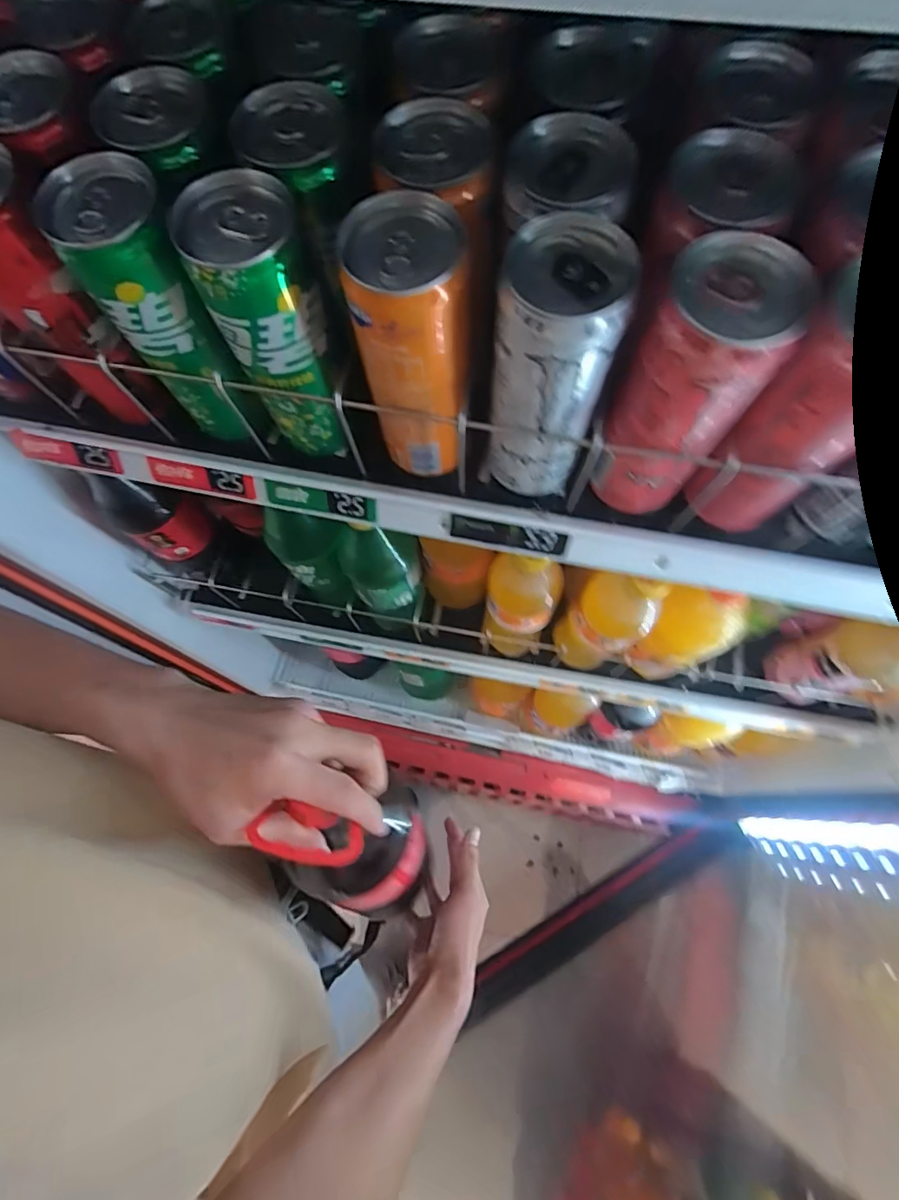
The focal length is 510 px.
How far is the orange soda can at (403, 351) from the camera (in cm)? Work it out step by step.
Opposite edges: (403, 190), (403, 471)
Physical size ≈ 14.9 cm
Size in the image = 471 - 190 = 281 px
Depth = focal length · physical size / size in the image = 510 · 14.9 / 281 = 27.0 cm
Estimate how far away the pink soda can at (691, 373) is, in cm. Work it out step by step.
Opposite edges: (765, 234), (640, 515)
Physical size ≈ 15.7 cm
Size in the image = √((765 - 640)² + (515 - 234)²) = 308 px
Depth = focal length · physical size / size in the image = 510 · 15.7 / 308 = 26.0 cm
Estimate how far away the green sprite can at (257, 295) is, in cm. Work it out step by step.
Opposite edges: (223, 170), (309, 456)
Physical size ≈ 16.2 cm
Size in the image = √((309 - 223)² + (456 - 170)²) = 299 px
Depth = focal length · physical size / size in the image = 510 · 16.2 / 299 = 27.6 cm
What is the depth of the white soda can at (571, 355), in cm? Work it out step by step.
Opposite edges: (586, 214), (516, 495)
Physical size ≈ 15.2 cm
Size in the image = √((586 - 516)² + (495 - 214)²) = 290 px
Depth = focal length · physical size / size in the image = 510 · 15.2 / 290 = 26.7 cm
